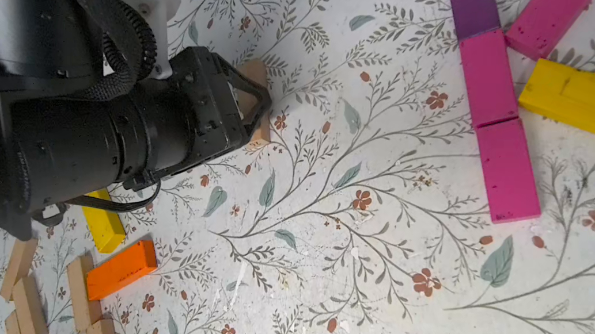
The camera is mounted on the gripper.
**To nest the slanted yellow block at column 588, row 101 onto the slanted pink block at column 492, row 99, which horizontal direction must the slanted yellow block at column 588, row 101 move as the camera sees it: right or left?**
left

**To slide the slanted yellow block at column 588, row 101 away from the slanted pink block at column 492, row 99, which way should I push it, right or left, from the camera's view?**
right

